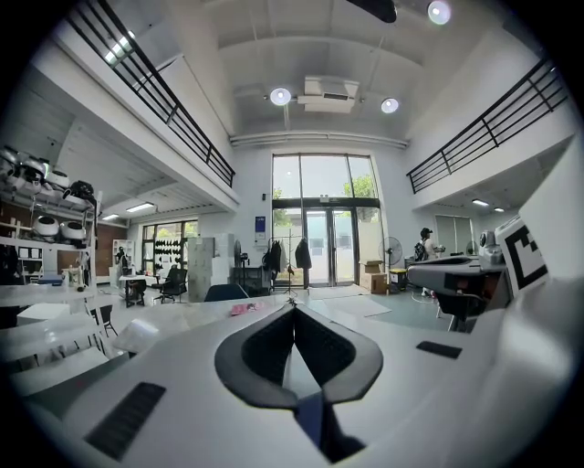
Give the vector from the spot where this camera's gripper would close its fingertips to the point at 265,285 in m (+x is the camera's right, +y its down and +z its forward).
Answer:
(-0.768, 1.335, 3.717)

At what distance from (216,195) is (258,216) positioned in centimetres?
141.0

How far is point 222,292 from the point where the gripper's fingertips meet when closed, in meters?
1.385

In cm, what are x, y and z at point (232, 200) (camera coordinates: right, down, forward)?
(-174.6, -106.8, 376.5)

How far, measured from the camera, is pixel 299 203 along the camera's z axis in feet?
14.122

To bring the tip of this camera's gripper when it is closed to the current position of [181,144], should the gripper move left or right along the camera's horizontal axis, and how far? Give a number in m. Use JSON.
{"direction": "left", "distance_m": 1.784}

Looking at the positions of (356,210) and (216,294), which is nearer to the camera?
(216,294)

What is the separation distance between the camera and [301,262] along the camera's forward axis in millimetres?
3774

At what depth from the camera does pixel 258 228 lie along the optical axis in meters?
4.045

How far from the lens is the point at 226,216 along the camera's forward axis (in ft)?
13.502

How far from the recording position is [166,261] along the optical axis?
4.231 m

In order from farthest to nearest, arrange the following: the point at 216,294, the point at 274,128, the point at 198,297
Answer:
the point at 274,128
the point at 198,297
the point at 216,294

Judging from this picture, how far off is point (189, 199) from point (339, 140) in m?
5.246

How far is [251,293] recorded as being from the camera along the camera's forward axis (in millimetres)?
3553

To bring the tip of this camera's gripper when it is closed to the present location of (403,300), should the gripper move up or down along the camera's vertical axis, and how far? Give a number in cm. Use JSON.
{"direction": "down", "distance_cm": 132.7}

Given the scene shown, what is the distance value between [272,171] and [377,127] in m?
4.410

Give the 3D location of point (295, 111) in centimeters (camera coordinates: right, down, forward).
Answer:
(9.5, -435.1, 383.7)

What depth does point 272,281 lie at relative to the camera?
3.885 m

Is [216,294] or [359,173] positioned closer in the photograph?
[216,294]

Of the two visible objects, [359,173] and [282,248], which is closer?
[282,248]

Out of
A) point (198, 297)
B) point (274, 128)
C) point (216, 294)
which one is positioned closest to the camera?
point (216, 294)

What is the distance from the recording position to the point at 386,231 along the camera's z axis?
3932mm

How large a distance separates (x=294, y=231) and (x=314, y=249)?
82.3 centimetres

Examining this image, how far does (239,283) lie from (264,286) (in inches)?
28.07

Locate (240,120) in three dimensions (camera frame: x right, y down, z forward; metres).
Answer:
(-1.854, -4.187, 3.905)

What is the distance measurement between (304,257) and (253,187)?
105.81 inches

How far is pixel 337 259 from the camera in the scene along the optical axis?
163.75 inches
